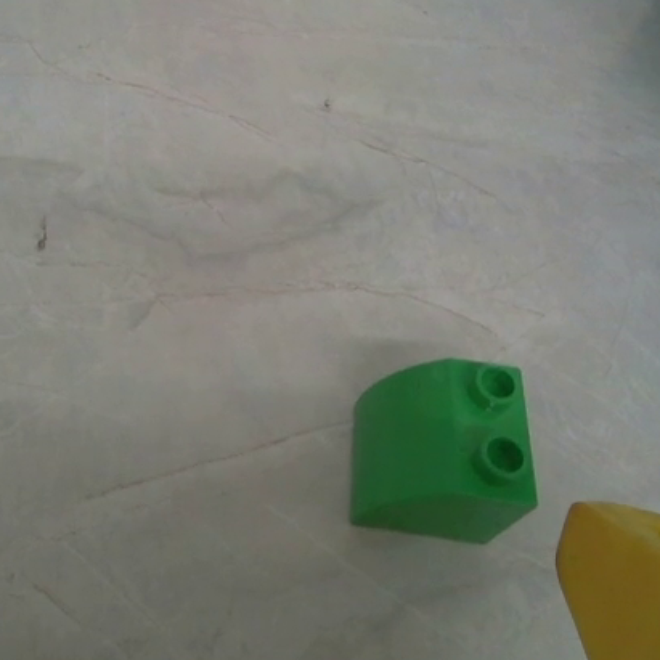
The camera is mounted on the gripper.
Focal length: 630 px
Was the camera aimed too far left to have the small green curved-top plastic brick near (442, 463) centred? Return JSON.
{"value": "yes"}
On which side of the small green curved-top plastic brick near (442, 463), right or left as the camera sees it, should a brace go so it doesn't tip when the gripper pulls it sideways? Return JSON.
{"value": "left"}
